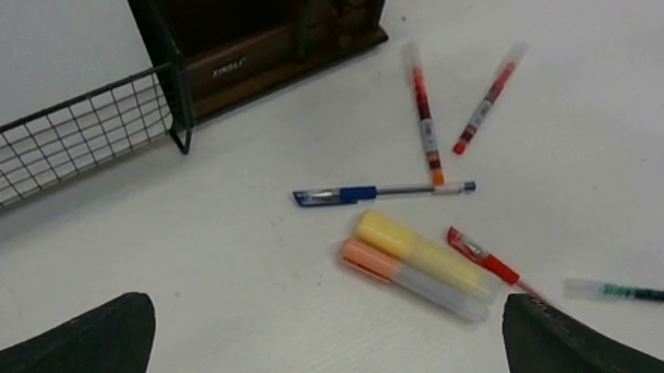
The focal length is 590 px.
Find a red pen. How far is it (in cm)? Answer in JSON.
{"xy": [459, 241], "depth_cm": 46.0}
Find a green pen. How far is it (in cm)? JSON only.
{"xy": [576, 286], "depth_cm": 46.4}
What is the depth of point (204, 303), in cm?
41.8
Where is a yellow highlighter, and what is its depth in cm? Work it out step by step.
Pixel: (376, 229)
Opposite edges: (358, 221), (496, 290)
Apparent size = sqrt((496 - 358)^2 + (290 - 221)^2) = 154 px
True size ≈ 11.8 cm
Depth = focal length * true size / apparent size = 590 * 11.8 / 154 = 45.2 cm
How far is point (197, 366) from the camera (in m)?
0.401
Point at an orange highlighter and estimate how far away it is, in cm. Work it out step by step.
Pixel: (363, 256)
Opposite edges: (342, 247), (485, 319)
Apparent size = sqrt((485 - 342)^2 + (319 - 247)^2) = 160 px
True size ≈ 11.7 cm
Depth = focal length * true size / apparent size = 590 * 11.7 / 160 = 43.1 cm
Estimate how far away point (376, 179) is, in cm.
47.5
